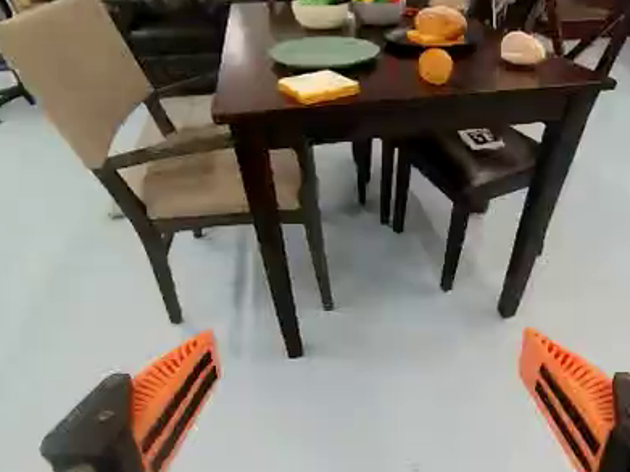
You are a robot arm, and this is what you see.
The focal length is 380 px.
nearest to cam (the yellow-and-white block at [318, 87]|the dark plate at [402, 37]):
the yellow-and-white block
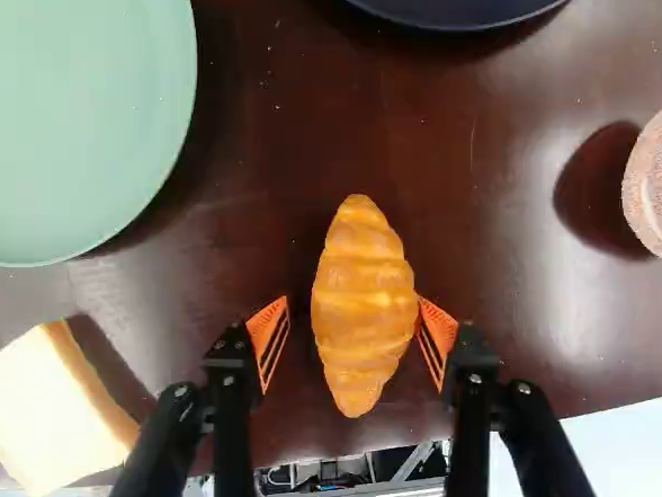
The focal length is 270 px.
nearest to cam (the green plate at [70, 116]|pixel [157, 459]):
pixel [157, 459]
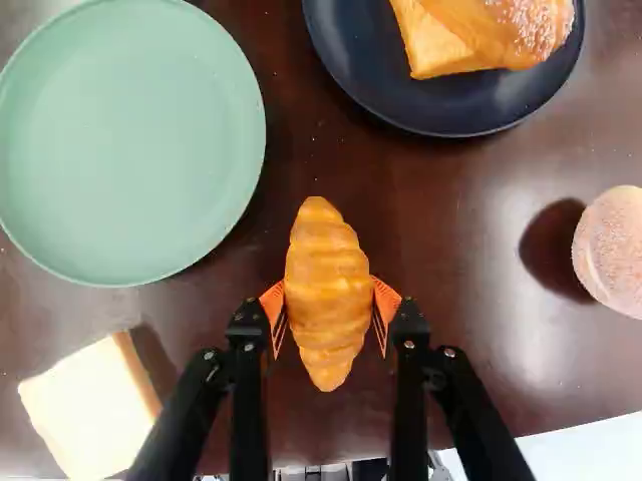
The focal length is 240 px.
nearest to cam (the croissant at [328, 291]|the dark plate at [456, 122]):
the croissant
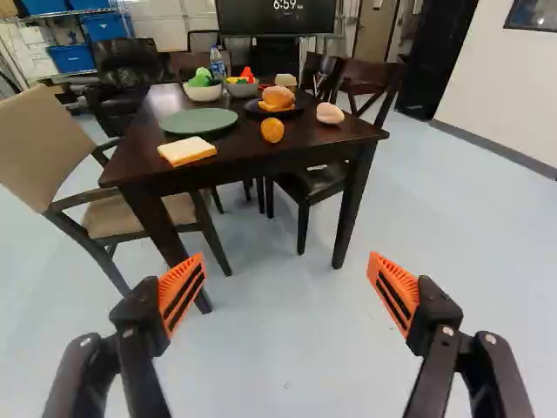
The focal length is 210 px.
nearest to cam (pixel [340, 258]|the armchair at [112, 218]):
the armchair at [112, 218]
